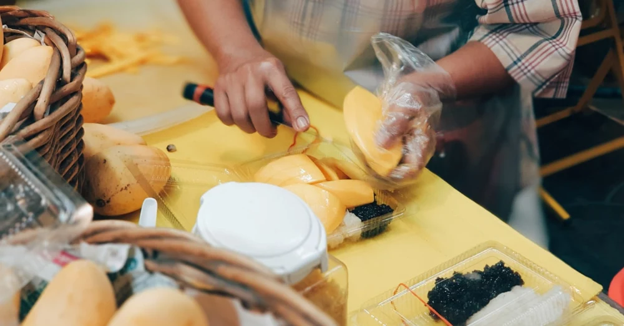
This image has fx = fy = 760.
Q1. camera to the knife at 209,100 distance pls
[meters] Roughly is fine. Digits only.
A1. 1.04

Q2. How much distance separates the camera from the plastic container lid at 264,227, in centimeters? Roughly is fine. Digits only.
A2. 63

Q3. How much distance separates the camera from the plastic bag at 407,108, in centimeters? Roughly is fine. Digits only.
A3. 91

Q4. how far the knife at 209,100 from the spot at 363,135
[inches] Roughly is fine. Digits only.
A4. 10

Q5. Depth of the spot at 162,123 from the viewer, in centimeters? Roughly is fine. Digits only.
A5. 104

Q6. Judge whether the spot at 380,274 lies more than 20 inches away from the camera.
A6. yes

